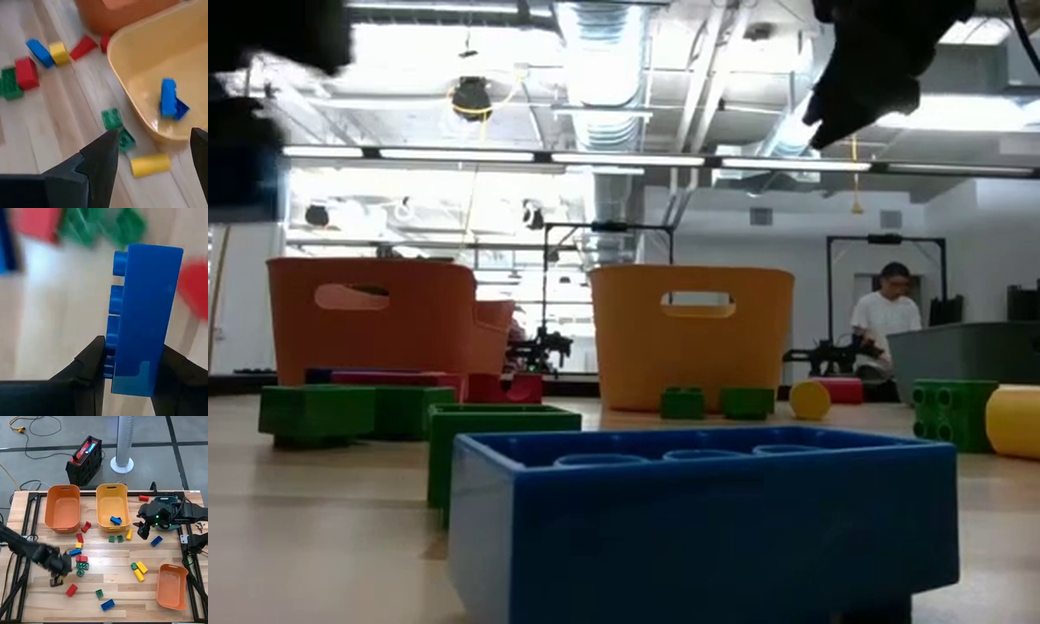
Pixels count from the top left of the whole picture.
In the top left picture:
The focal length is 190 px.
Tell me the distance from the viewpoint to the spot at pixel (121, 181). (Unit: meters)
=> It's 0.309 m away.
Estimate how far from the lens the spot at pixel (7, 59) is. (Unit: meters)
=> It's about 0.459 m away.
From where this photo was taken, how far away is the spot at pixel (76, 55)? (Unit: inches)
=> Roughly 16.8 in from the viewpoint.
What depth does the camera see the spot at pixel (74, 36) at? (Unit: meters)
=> Somewhere near 0.458 m.
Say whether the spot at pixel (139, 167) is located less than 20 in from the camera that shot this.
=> yep
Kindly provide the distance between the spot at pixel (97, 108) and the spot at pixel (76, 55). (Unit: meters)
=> I get 0.138 m.
